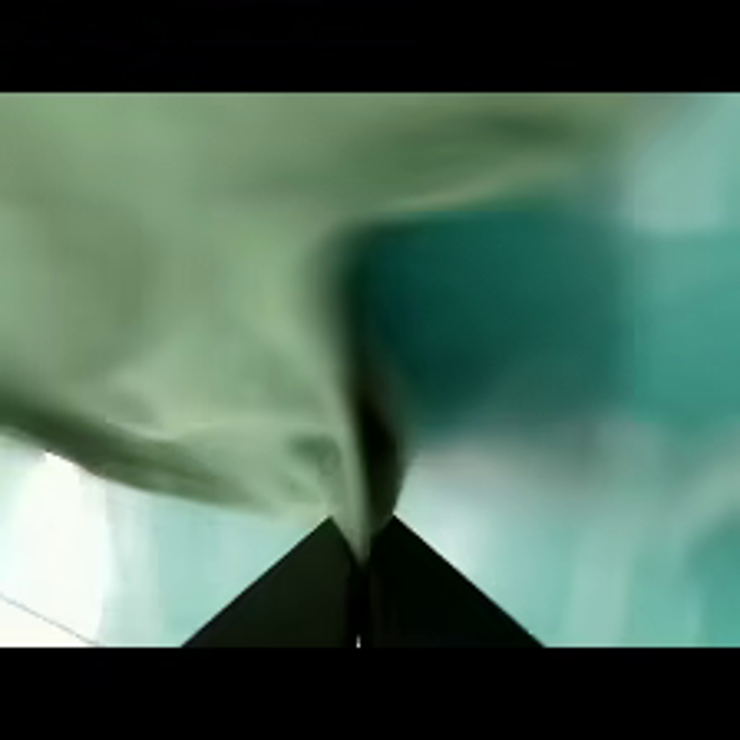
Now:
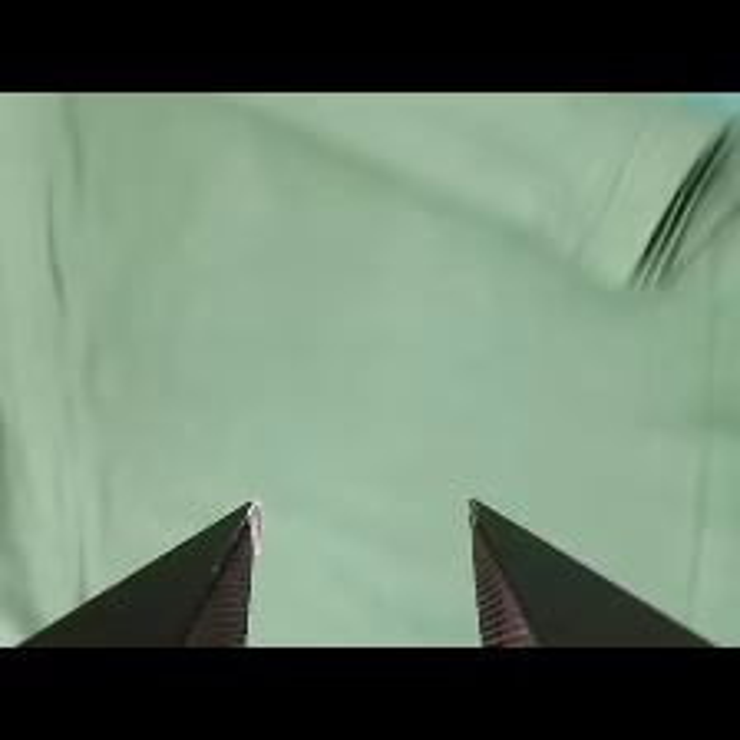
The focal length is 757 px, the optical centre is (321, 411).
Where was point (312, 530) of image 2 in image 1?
out of view
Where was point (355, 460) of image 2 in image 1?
out of view
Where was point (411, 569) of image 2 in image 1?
out of view
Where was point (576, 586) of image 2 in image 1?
on the gripper
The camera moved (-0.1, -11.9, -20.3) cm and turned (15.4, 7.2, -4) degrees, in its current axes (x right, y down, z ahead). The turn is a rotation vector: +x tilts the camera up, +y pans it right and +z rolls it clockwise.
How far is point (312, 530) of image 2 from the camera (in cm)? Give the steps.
In image 1: out of view, so can't triangulate
Estimated depth ≈ 37.5 cm
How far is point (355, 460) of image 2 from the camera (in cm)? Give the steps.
In image 1: out of view, so can't triangulate
Estimated depth ≈ 35.8 cm
